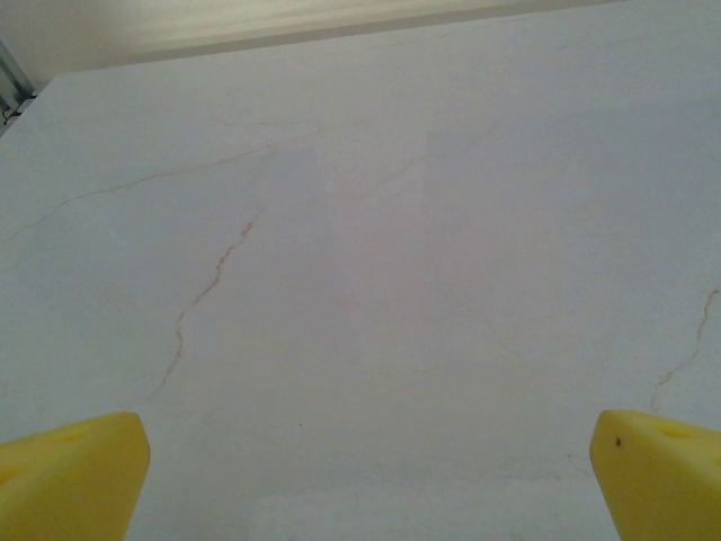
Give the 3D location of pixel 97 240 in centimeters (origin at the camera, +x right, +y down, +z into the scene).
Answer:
(-14.4, -1.5, 23.9)

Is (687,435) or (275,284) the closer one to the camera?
(687,435)

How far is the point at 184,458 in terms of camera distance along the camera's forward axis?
6.17 inches

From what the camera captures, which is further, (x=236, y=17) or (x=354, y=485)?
(x=236, y=17)

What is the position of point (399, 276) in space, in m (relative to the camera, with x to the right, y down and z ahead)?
(0.017, 0.004, 0.200)

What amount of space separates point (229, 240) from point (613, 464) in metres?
0.19

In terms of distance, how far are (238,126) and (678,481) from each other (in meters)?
0.30

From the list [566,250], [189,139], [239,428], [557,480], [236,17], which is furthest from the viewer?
[236,17]

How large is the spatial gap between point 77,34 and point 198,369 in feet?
1.25

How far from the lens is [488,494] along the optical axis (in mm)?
139

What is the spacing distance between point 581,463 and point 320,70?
0.31 meters

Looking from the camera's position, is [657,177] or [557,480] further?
[657,177]

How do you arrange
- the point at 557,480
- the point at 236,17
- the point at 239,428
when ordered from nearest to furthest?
the point at 557,480, the point at 239,428, the point at 236,17

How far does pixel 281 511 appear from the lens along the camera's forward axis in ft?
0.47

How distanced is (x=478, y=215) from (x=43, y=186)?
0.884 ft

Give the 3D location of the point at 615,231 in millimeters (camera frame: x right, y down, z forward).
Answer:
(118, -17, 204)

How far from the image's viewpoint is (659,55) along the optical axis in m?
0.30

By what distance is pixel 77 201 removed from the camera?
265 mm

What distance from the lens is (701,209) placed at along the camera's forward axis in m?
0.21

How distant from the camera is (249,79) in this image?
1.135 ft

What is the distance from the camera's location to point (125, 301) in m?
0.21

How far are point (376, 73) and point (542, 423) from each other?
271 millimetres

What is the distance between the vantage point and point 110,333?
0.645 feet
